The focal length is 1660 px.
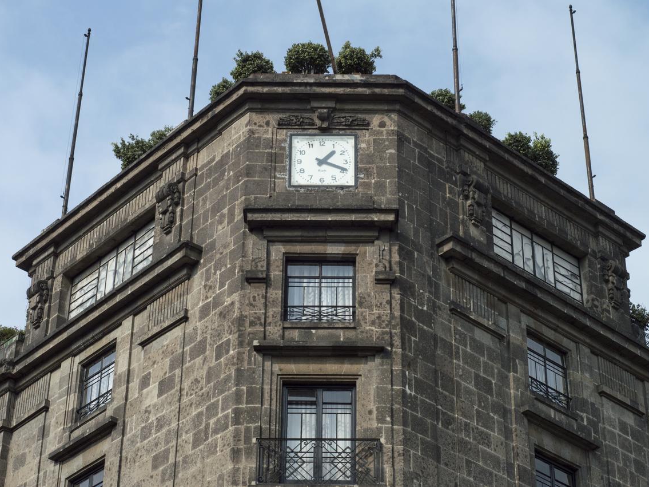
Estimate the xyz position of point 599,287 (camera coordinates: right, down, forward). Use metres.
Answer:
(7.32, 1.17, 44.17)

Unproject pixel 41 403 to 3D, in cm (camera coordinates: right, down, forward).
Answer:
(-743, 420, 4340)

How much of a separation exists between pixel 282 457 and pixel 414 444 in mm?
2891

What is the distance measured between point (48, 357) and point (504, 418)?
41.7 ft

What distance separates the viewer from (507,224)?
42.8 meters

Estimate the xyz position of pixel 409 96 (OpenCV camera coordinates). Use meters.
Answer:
(2.12, -3.66, 41.21)

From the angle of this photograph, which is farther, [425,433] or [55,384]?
[55,384]

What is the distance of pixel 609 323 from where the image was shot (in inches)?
1711

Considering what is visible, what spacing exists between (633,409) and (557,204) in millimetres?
5760

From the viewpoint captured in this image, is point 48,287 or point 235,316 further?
point 48,287

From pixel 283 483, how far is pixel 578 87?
18667 mm

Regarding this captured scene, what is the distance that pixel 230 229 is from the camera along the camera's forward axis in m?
39.6

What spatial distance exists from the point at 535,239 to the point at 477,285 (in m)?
3.88

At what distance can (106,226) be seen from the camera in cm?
4445

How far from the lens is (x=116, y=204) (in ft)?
145

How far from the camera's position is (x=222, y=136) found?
41.8m

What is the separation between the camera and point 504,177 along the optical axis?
141ft

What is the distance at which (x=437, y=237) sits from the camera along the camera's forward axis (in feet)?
131

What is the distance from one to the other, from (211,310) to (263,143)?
4575mm

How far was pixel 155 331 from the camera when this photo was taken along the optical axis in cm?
4018
